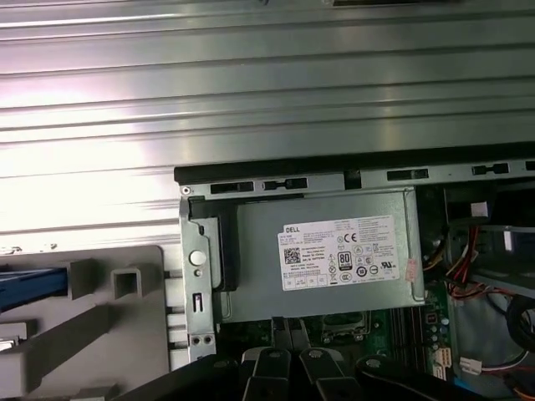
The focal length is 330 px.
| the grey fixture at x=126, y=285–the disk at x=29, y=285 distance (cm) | 8.6 |
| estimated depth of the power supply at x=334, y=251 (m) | 0.216 |
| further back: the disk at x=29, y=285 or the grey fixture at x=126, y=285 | grey fixture |
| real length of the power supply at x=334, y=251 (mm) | 119 |
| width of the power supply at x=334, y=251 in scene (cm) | 7.7 |
